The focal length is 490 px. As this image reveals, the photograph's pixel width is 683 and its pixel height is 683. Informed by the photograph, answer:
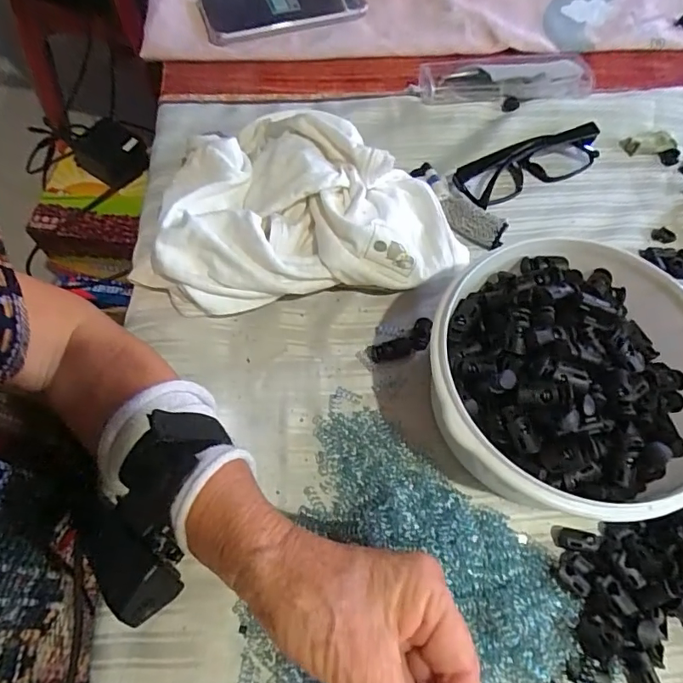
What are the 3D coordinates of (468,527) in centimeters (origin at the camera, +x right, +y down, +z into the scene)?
(7.4, 10.8, 28.4)

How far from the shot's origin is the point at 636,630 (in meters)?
0.266

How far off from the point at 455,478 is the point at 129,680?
21.1 centimetres

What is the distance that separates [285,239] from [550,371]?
0.190 m

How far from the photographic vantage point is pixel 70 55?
694 mm

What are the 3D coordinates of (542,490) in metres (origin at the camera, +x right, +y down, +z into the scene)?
(0.098, 0.073, 0.239)

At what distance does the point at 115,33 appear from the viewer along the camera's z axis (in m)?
0.638

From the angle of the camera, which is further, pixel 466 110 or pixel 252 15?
pixel 252 15

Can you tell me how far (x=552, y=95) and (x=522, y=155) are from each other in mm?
91

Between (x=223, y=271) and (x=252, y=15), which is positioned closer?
(x=223, y=271)

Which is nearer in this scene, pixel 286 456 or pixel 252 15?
pixel 286 456

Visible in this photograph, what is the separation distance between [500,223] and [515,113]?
0.135 metres

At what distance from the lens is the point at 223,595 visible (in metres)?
0.273

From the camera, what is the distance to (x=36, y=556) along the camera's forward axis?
10.63 inches

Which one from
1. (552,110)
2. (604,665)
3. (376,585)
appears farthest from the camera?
(552,110)

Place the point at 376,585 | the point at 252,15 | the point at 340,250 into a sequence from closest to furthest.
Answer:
the point at 376,585
the point at 340,250
the point at 252,15

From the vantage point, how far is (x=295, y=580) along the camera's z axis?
207 millimetres

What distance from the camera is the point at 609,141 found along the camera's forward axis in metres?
0.446

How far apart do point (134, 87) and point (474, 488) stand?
0.682 m

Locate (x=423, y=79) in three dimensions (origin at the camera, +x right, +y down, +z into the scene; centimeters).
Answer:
(8.1, -25.8, 48.3)

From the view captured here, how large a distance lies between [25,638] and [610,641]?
317 mm

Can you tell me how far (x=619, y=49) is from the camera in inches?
20.49

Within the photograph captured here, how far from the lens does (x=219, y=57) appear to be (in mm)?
527
